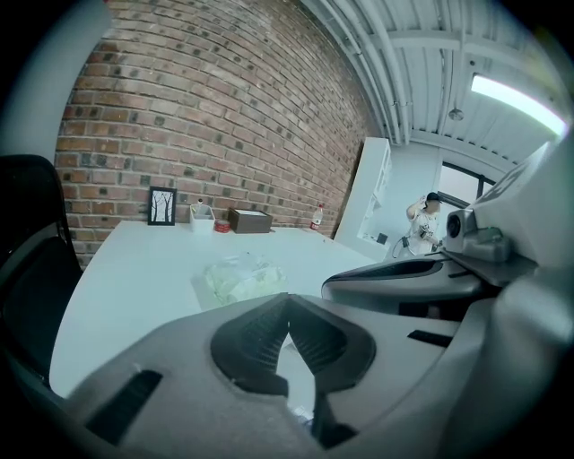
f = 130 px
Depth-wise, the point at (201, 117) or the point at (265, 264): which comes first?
point at (265, 264)
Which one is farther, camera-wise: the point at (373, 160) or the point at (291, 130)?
point at (373, 160)
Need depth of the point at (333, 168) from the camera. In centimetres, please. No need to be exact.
115
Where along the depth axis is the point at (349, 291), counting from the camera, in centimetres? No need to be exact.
8
